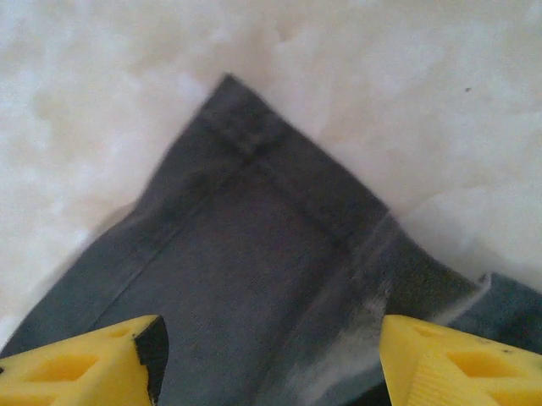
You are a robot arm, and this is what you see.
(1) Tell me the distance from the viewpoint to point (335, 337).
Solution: 0.124 m
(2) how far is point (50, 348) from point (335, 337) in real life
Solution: 0.091 m
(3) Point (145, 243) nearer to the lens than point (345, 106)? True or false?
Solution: false
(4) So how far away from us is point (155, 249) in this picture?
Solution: 0.146 m
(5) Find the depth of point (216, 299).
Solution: 0.138 m
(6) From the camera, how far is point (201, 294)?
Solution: 0.139 m
